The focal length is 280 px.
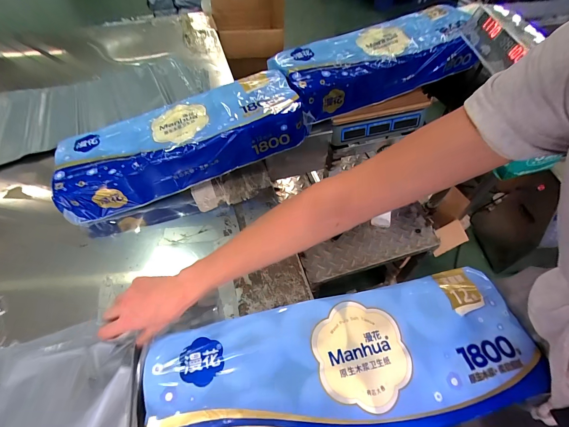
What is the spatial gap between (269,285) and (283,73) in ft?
1.774

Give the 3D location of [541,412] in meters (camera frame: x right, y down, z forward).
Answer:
(0.390, 0.302, 0.423)

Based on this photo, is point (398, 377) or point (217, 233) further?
point (217, 233)

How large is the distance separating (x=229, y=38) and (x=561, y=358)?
140.3 cm

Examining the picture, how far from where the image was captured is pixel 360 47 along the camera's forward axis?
748 mm

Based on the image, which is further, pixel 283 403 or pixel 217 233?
pixel 217 233

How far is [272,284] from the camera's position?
1.960ft

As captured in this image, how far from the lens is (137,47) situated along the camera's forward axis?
1288 millimetres

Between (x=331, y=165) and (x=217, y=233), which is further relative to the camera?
(x=331, y=165)

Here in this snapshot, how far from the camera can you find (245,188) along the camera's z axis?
2.463 feet

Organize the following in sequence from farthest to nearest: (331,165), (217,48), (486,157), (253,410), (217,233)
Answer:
(217,48)
(331,165)
(217,233)
(253,410)
(486,157)

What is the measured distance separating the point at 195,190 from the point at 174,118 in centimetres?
18.6

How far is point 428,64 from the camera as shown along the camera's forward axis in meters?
0.763

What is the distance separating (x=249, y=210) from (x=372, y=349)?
1.373 ft

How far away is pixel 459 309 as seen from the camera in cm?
47.6

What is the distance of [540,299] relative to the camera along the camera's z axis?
0.458 metres

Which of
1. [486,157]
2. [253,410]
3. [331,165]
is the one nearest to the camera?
[486,157]

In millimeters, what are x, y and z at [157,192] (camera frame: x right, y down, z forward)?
(-314, -52, 690)

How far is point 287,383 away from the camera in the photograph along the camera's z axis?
0.397 meters

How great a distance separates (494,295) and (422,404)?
9.49 inches

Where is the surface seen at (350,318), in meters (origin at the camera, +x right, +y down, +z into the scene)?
(0.107, 0.170, 0.452)

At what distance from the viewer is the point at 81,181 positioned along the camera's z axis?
0.605 metres

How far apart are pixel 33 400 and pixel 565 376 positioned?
2.637 feet
